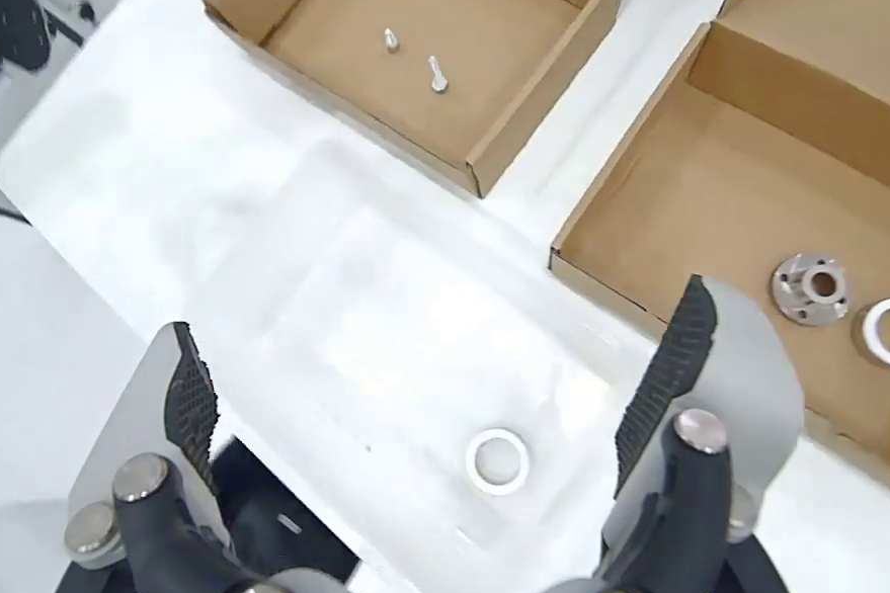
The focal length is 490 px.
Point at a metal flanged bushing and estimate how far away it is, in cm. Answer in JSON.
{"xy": [808, 285], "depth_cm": 33.9}
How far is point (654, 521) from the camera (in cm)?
6.8
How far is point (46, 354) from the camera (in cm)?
130.7
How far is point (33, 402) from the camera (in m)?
1.30
